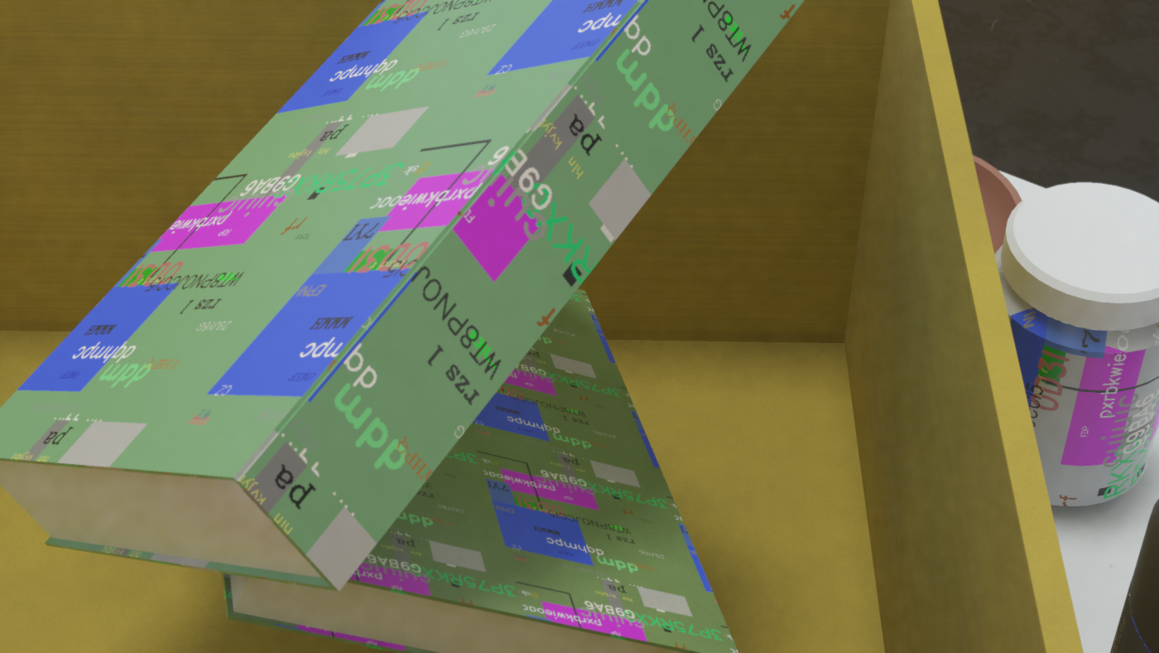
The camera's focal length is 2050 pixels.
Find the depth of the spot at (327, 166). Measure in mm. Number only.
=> 520
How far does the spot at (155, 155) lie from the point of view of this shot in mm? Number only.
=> 681
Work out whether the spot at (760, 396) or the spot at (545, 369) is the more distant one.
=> spot at (760, 396)
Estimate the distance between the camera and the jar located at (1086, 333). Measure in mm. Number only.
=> 628
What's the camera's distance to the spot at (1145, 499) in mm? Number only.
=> 684
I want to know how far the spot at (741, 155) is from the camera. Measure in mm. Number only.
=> 680
